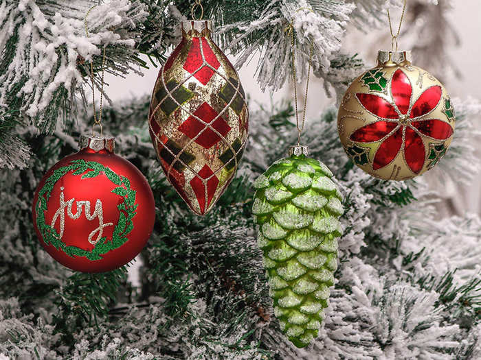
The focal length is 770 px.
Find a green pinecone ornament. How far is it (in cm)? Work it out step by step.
Location: (299, 239)
Edges: (296, 146), (301, 346)
Size in pixels = √((301 - 296)² + (346 - 146)²) = 200 px
Actual size ≈ 12.8 cm
Distance = focal length × actual size / size in pixels = 770 × 12.8 / 200 = 49.3 cm
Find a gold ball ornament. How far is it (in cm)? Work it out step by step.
Location: (396, 119)
Edges: (395, 180), (396, 52)
Size in pixels = √((396 - 395)² + (180 - 52)²) = 128 px
Actual size ≈ 8.9 cm
Distance = focal length × actual size / size in pixels = 770 × 8.9 / 128 = 53.5 cm
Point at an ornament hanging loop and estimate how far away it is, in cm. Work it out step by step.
Location: (295, 73)
Edges: (297, 9), (299, 145)
Size in pixels = √((299 - 297)² + (145 - 9)²) = 136 px
Actual size ≈ 8.4 cm
Distance = focal length × actual size / size in pixels = 770 × 8.4 / 136 = 47.6 cm
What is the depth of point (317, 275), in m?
0.492
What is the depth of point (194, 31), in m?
0.491
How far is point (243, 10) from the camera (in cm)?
52.1
